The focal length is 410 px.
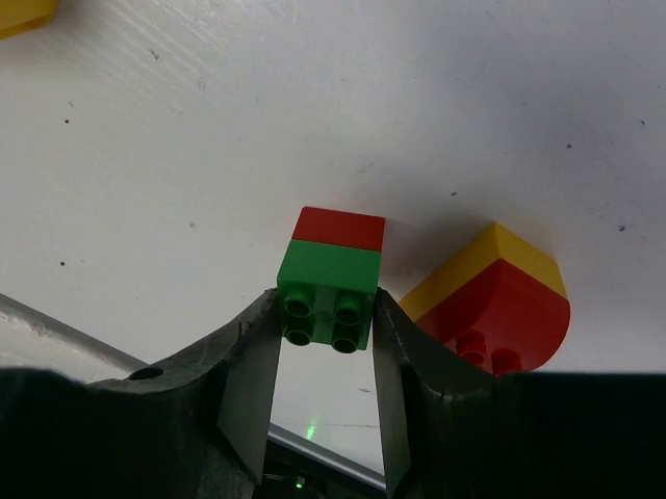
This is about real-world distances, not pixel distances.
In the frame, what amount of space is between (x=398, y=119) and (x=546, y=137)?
45mm

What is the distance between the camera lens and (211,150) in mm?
146

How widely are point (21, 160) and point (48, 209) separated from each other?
0.081ft

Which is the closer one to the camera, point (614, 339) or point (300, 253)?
point (300, 253)

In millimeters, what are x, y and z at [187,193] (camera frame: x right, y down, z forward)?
(-61, -21, 161)

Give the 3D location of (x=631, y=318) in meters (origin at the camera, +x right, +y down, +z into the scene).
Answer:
(0.119, 0.029, 0.166)

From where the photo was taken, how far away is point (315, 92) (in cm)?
12.5

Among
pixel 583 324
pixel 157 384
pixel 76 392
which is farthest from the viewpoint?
pixel 583 324

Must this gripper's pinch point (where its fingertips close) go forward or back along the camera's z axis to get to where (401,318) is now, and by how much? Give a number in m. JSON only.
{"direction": "back", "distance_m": 0.038}

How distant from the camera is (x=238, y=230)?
17.0 centimetres

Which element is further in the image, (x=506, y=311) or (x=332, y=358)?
(x=332, y=358)

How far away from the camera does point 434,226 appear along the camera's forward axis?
15.1 centimetres

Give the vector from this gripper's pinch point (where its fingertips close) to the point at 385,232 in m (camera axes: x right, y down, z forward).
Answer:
(0.022, -0.024, 0.008)

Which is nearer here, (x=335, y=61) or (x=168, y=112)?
(x=335, y=61)

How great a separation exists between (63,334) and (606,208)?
0.961 feet

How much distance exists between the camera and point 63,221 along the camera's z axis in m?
0.185

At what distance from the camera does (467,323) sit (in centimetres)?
13.3

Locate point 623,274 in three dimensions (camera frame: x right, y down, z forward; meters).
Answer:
(0.106, 0.010, 0.152)

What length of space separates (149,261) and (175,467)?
15.0cm

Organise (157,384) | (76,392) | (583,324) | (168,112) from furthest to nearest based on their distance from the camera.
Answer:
(583,324) > (168,112) > (157,384) > (76,392)

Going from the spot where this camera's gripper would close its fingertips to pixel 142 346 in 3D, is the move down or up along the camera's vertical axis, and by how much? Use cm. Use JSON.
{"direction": "down", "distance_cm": 4.2}

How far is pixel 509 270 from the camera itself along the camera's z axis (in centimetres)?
13.1

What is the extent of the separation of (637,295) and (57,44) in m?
0.223

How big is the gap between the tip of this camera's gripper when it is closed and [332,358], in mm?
83

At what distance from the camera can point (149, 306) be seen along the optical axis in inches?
8.55

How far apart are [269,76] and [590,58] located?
0.294ft

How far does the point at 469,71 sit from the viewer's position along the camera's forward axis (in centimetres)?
11.4
